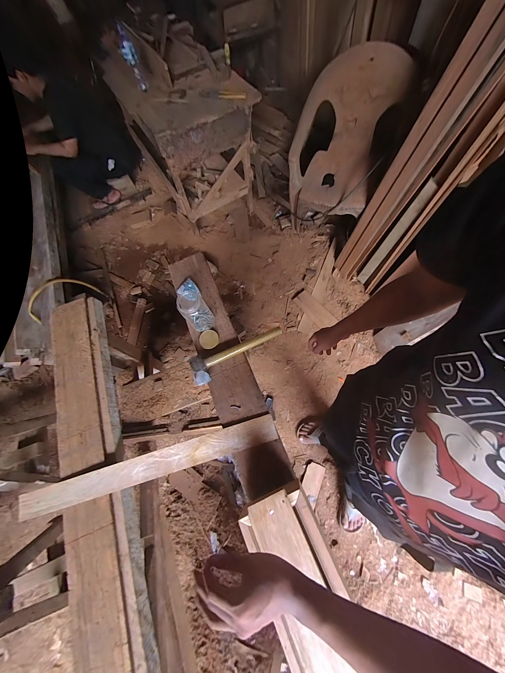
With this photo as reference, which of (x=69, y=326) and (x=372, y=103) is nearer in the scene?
(x=69, y=326)

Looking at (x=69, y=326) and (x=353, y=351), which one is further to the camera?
(x=353, y=351)

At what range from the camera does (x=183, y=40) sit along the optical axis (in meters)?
1.25

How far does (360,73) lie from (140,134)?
1.29 metres

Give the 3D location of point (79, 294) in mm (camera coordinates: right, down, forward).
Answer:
(-984, -239, 1318)

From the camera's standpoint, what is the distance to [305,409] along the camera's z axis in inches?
52.58

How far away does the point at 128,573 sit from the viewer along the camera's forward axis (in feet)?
1.89

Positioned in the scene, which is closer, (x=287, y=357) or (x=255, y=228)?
(x=287, y=357)

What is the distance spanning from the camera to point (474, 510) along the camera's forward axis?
22.5cm

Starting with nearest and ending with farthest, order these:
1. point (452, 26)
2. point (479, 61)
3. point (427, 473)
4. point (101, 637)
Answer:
1. point (427, 473)
2. point (101, 637)
3. point (479, 61)
4. point (452, 26)

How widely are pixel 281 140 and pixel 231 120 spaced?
1069mm

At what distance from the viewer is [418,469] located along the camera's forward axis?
0.887 ft

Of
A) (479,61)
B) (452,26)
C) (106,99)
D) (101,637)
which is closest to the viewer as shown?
(101,637)

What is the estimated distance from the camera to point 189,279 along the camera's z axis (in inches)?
32.22

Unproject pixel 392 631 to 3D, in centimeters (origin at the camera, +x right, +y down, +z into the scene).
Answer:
(17.2, 36.3, 28.5)

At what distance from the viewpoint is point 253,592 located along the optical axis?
32.4cm

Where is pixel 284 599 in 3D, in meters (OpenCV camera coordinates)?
(0.045, 0.370, 0.325)

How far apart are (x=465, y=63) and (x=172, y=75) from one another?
1.23 meters

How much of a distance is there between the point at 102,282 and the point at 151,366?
81.5 cm

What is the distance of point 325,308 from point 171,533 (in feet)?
4.95

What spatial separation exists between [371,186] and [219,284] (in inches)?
40.73

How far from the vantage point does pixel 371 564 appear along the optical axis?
105.7 centimetres

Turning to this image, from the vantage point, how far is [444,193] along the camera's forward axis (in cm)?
96.7
